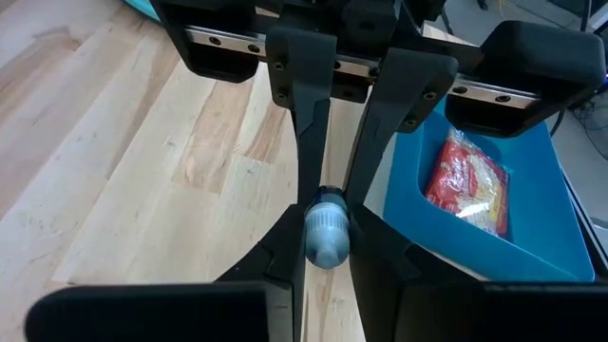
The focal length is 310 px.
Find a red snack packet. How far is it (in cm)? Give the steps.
Pixel: (467, 188)
Edges: (436, 163), (507, 198)
Span in the image = √((507 - 436)² + (198 - 163)²) = 79 px
True span ≈ 9.8 cm
Distance from the camera = focal length × true span / span in the image = 310 × 9.8 / 79 = 38.5 cm
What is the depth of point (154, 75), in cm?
32.1
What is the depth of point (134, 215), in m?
0.237
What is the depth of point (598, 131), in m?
2.628
